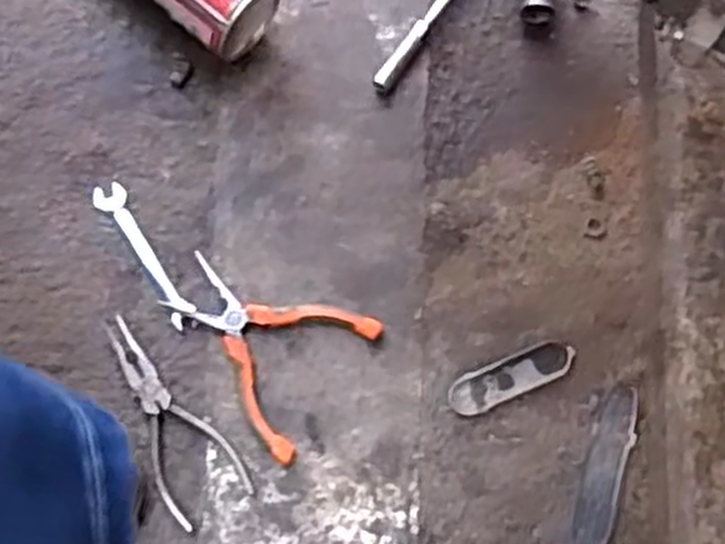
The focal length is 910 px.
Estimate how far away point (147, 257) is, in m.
0.65
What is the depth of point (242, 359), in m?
0.64
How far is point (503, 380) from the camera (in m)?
0.66
